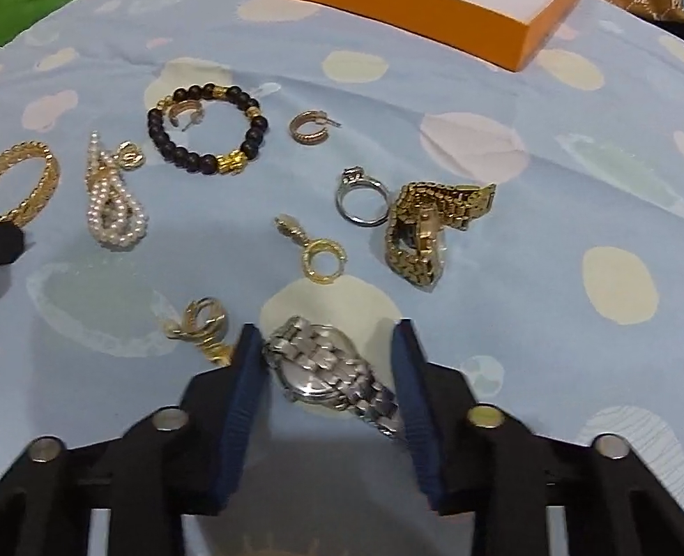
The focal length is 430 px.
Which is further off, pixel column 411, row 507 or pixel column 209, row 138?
Pixel column 209, row 138

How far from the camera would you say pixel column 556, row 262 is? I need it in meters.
0.142 m

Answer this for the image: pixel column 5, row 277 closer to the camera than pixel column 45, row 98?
Yes

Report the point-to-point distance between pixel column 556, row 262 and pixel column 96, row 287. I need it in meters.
0.167 m

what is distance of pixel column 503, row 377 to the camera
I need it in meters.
0.121 m

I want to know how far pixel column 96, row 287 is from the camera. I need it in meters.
0.140 m

